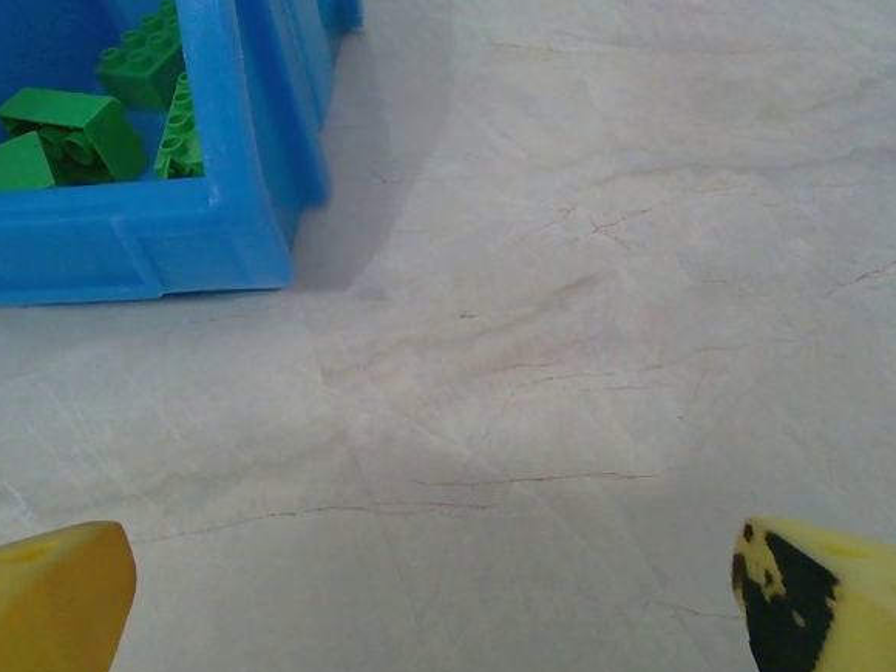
Using the gripper's own axes, the move from the fingertips to the bin at pixel column 30, row 19 is 18 centimetres left, 8 centimetres up and 23 centimetres forward.
